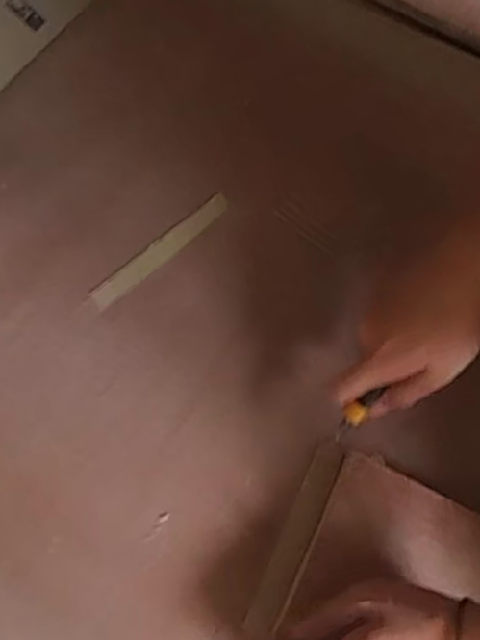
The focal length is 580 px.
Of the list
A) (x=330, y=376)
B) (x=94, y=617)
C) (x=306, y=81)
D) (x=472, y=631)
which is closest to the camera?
(x=472, y=631)

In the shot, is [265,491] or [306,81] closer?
[265,491]

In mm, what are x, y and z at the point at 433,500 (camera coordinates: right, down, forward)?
(147, 137, 449)

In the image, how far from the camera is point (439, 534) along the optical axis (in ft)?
1.444

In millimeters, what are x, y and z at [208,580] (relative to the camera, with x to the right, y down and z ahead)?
(-24, 195, 443)

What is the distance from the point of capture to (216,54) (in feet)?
2.077

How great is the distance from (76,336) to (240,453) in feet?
0.559

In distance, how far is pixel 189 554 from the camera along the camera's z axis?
447 mm

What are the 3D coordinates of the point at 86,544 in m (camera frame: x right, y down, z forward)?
(-0.116, 0.169, 0.444)

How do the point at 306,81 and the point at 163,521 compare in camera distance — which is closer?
the point at 163,521

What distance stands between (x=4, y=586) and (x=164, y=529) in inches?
4.76

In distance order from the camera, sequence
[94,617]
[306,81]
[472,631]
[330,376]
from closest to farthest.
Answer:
[472,631]
[94,617]
[330,376]
[306,81]

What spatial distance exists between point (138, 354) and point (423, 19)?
499 millimetres

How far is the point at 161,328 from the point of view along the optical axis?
1.633 feet

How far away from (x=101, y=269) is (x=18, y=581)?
0.254 meters

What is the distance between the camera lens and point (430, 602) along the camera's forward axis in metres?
0.373

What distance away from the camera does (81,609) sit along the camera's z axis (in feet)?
1.412

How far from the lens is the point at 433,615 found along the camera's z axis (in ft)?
1.193

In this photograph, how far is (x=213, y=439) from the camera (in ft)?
1.555

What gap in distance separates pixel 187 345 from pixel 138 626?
0.212 metres

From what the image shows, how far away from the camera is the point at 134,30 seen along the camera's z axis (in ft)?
2.011

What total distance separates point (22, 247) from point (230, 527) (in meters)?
0.300

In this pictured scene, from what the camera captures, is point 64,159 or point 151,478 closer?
point 151,478
